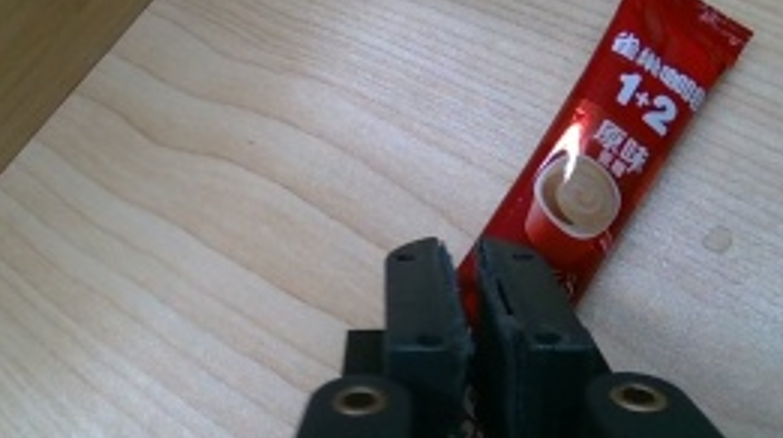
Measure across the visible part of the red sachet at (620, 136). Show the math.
Actual span ≈ 2.2 cm
Endpoints: (564, 100), (662, 164)
Span in the image = √((662 − 564)² + (164 − 100)²) = 117 px
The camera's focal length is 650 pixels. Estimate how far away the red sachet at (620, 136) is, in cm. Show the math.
Distance from the camera = focal length × actual span ÷ span in the image = 650 × 2.2 ÷ 117 = 12.2 cm
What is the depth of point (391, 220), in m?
0.136
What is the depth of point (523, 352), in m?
0.071
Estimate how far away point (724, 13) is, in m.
0.139
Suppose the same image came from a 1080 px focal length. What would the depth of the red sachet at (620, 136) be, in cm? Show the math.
Distance from the camera = focal length × actual span ÷ span in the image = 1080 × 2.2 ÷ 117 = 20.3 cm
